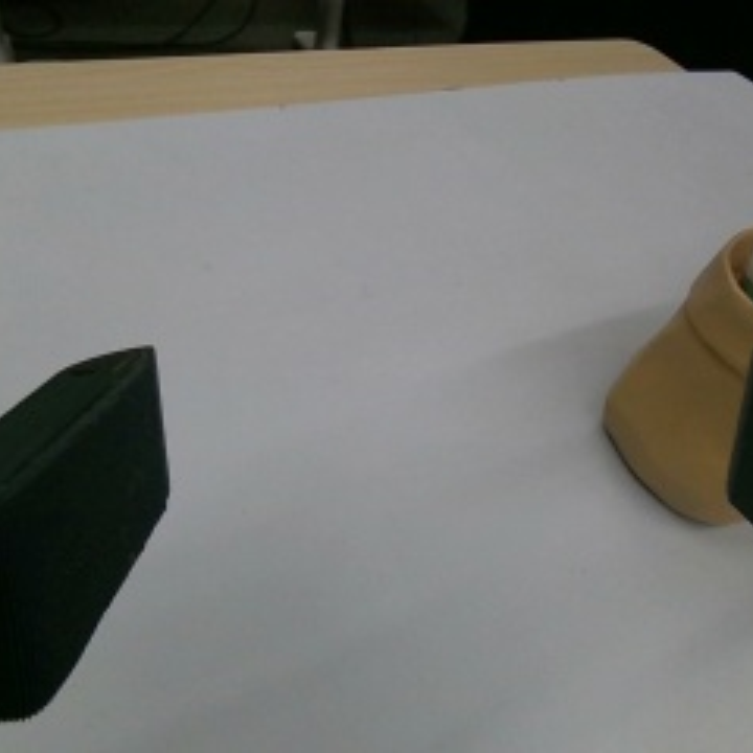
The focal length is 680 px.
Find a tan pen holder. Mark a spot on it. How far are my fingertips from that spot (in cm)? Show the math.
Where the fingertips would meet: pixel (466, 415), depth ≈ 11.2 cm
Tan pen holder: pixel (676, 400), depth ≈ 22.0 cm
Forward = object depth - fingertip depth = 22.0 - 11.2 = 10.8 cm
Right of the fingertips ≈ 7.8 cm
Down from the fingertips ≈ 0.1 cm
Total distance = sqrt(forward^2 + right^2 + down^2) = sqrt(10.8^2 + 7.8^2 + 0.1^2) = 13.3 cm
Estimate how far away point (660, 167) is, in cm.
40.3
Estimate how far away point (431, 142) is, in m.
0.367
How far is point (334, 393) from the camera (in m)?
0.240
